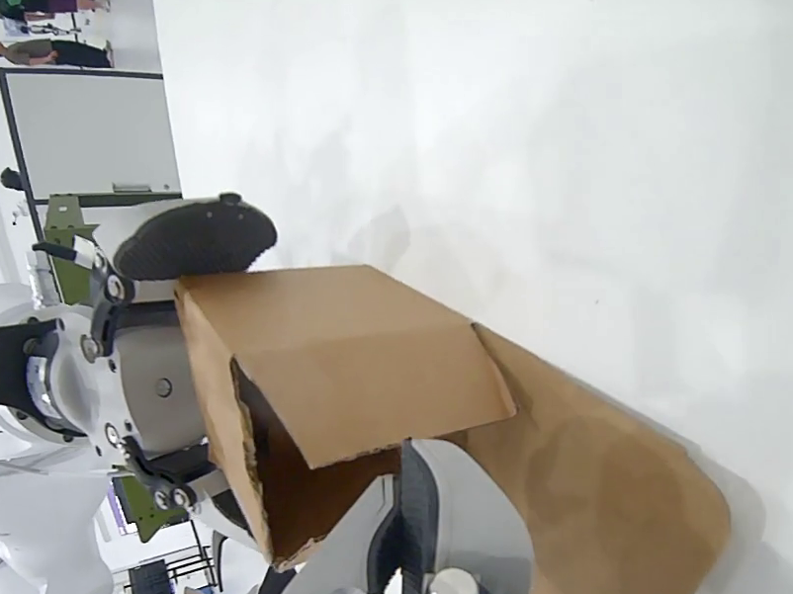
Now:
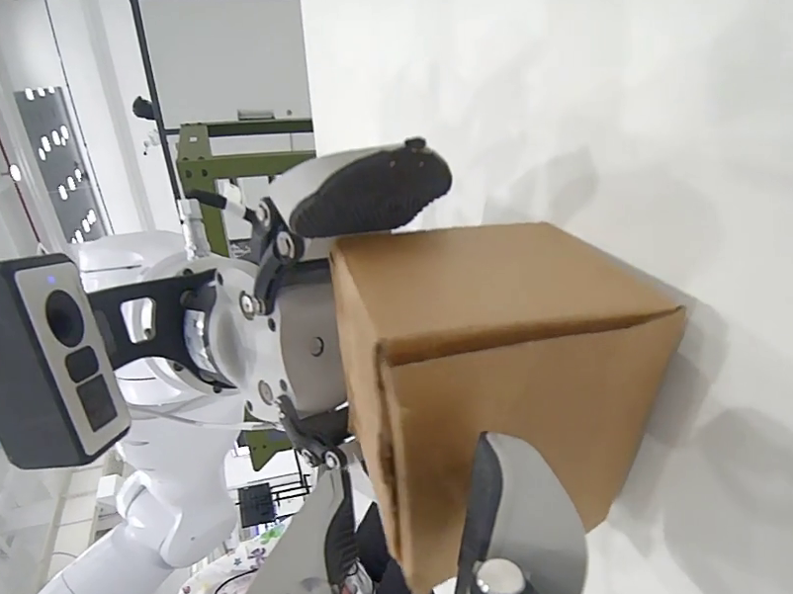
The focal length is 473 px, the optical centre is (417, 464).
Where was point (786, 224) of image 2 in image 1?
[535, 253]
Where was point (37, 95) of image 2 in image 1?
out of view
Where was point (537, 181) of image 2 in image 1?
[366, 235]
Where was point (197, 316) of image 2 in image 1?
[39, 362]
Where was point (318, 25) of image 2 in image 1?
[179, 102]
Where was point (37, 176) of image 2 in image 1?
out of view
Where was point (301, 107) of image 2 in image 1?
[174, 180]
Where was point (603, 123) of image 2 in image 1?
[406, 184]
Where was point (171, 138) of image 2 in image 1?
[40, 208]
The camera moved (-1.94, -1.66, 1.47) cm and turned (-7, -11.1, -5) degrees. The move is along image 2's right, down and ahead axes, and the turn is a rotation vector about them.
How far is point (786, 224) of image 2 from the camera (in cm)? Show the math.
Match in image 1: (535, 253)
Lens distortion: too large to triangulate
Estimated depth ~ 9.7 cm
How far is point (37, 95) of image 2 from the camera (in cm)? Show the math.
Match in image 1: out of view, so can't triangulate
Estimated depth ~ 517.7 cm
